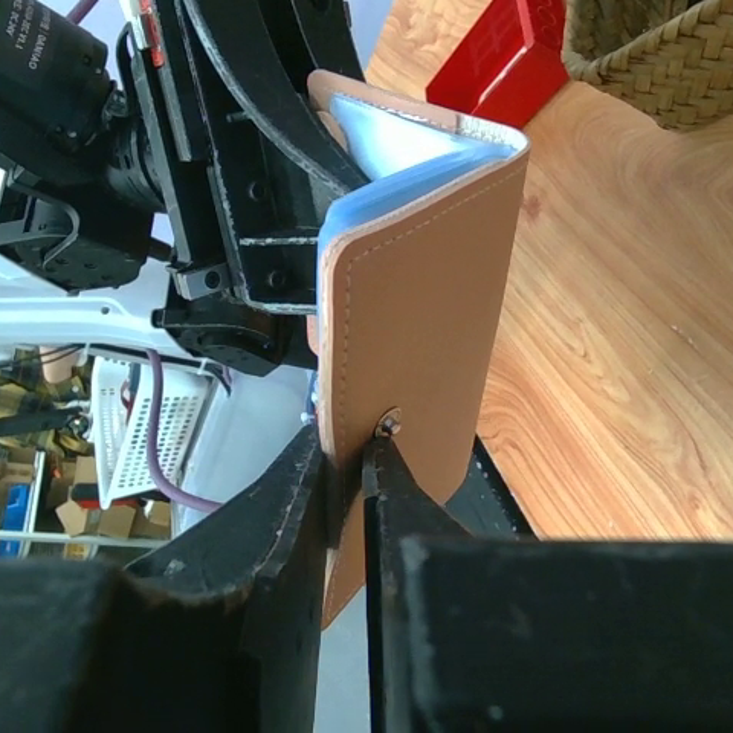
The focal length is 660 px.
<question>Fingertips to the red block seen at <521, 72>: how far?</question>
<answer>Approximately 281 mm.</answer>
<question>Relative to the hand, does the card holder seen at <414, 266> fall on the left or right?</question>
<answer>I'm going with right.</answer>
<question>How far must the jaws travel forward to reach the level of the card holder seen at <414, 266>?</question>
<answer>The card holder seen at <414, 266>: 12 mm.</answer>
